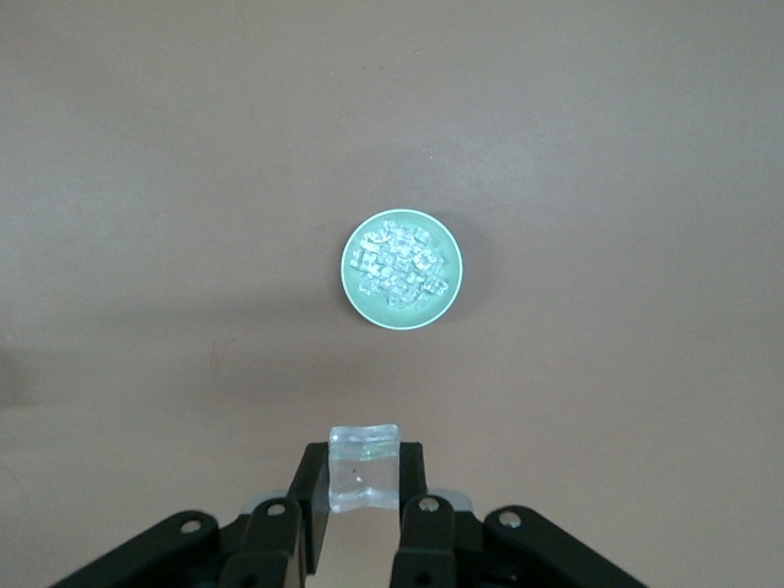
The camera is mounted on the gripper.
> So which one is bigger in real life, the green bowl at (398, 319) or the ice at (363, 452)?
the green bowl
> The ice at (363, 452) doesn't move. Which direction in the frame, up or down, does the green bowl at (398, 319) have to travel to reach it?
down
> With respect to the ice at (363, 452), where is the green bowl at (398, 319) in depth from the camera: closer or farther?
farther
